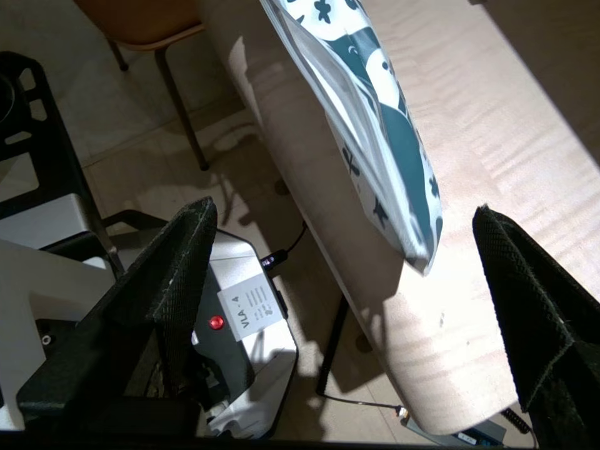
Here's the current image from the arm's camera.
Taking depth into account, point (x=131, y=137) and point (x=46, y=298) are 937 mm apart.
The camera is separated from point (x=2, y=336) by 248 mm.
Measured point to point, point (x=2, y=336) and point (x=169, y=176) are 924 mm apart.
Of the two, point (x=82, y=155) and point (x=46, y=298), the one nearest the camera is point (x=46, y=298).
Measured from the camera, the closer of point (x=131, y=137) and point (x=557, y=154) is point (x=557, y=154).
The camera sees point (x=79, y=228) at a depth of 485 mm.
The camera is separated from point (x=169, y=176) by 1131 mm.
